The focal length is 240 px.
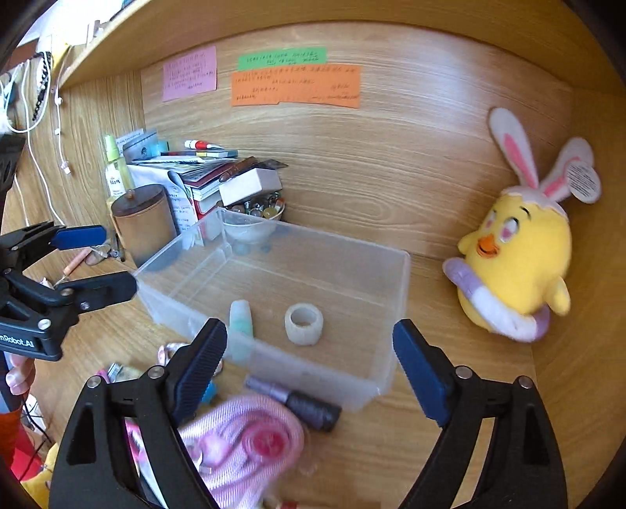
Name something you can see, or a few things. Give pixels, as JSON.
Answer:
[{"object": "purple thread spool", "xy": [313, 409]}]

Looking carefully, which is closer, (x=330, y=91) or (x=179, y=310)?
(x=179, y=310)

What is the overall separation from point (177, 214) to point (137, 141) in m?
0.198

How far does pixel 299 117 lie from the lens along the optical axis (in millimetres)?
312

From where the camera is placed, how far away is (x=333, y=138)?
316 mm

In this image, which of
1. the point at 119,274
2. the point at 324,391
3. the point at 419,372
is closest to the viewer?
the point at 419,372

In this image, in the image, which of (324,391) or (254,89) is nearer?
(324,391)

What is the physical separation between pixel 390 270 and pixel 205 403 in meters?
0.241

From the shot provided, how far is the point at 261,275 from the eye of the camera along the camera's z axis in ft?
1.066

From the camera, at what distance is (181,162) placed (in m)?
0.303

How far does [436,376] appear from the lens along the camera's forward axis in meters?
0.067

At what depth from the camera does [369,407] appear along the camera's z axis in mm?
187

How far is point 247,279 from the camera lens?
1.044 ft

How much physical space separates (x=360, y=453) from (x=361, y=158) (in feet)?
1.156

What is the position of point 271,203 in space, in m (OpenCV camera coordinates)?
(-0.056, -0.087, 0.360)

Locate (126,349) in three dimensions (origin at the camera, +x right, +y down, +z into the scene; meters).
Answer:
(-0.219, 0.107, 0.215)

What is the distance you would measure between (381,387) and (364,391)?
0.65 inches

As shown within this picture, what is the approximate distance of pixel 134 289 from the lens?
118 mm
